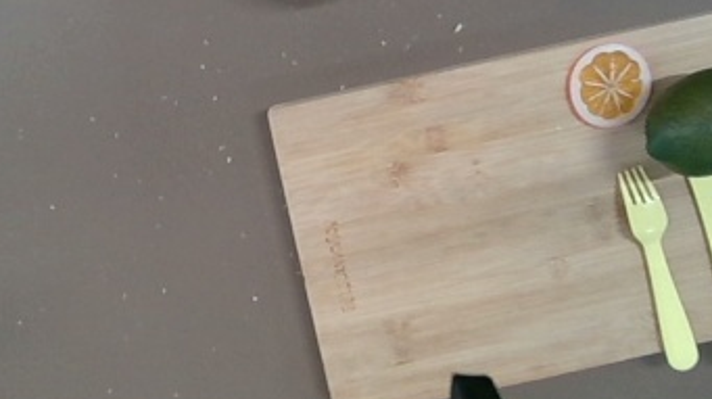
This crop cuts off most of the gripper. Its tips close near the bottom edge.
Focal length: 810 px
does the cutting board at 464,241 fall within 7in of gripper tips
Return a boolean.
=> False
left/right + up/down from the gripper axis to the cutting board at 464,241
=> Right 5.9in, then down 3.4in
